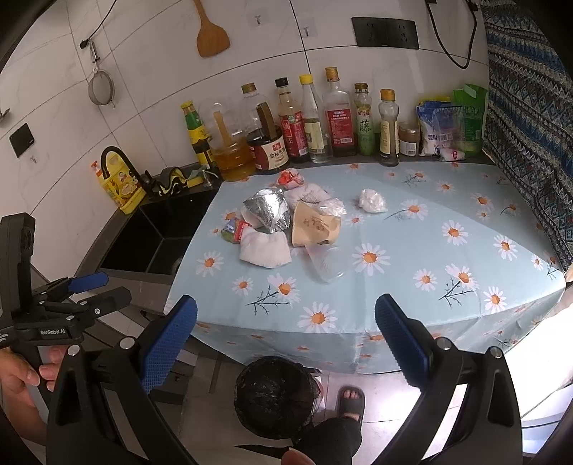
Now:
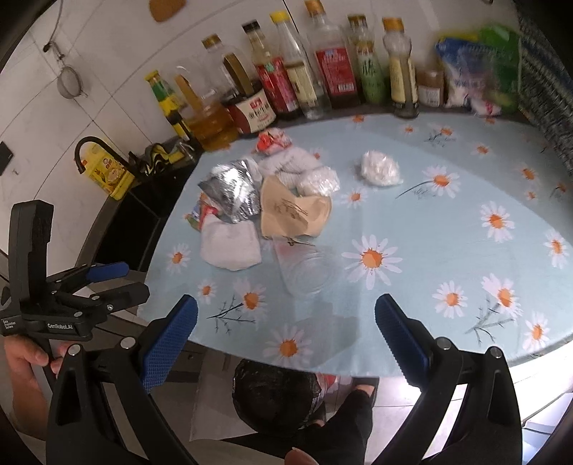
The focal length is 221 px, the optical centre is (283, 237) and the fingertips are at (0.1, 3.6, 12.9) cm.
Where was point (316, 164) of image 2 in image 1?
[327, 196]
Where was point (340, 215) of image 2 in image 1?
[345, 231]
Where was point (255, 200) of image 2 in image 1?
[288, 217]
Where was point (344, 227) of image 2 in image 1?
[349, 238]
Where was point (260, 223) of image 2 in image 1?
[291, 234]
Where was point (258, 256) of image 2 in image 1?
[289, 257]
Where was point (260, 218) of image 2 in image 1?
[291, 230]
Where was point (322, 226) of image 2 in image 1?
[337, 236]
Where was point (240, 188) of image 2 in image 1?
[279, 207]
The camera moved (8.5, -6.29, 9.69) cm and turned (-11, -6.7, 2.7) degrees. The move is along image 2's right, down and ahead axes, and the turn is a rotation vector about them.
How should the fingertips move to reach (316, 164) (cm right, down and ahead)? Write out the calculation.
Same point in image 1: (327, 196)
Lens distortion: small
Without the rotation = (327, 196) rotated by (11, 6.7, -2.7) degrees = (355, 145)
Disparity in x = 355 - 316 = 39 px
Pixels from centre = 355 - 283 = 72 px
Depth = (focal length · move right - pixels from centre · move ahead) / disparity = (221 · 8.5 - 72 · 9.69) / 39 = (1878.5 - 697.68) / 39 = 1180.82 / 39 = 30.3 cm
Right of the camera ≈ 4.6 cm
Down from the camera ≈ -10.5 cm
Offset = (right, down, depth) - fingertips = (4.6, -10.5, 30.3) - (0.1, 3.6, 12.9) = (4.5, -14.1, 17.4) cm
Would closing now pinch that exact spot? no
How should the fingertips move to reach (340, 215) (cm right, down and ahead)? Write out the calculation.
Same point in image 1: (345, 231)
Lens distortion: small
Without the rotation = (345, 231) rotated by (11, 6.7, -2.7) degrees = (375, 183)
Disparity in x = 375 - 340 = 35 px
Pixels from centre = 375 - 283 = 92 px
Depth = (focal length · move right - pixels from centre · move ahead) / disparity = (221 · 8.5 - 92 · 9.69) / 35 = (1878.5 - 891.48) / 35 = 987.02 / 35 = 28.2 cm
Right of the camera = (x - centre x) · depth / focal length = (340 - 283) · 28.2 / 221 = 7.3 cm
Down from the camera = (y - centre y) · depth / focal length = (215 - 237) · 28.2 / 221 = -2.8 cm
Offset = (right, down, depth) - fingertips = (7.3, -2.8, 28.2) - (0.1, 3.6, 12.9) = (7.2, -6.4, 15.3) cm
Would closing now pinch that exact spot? no
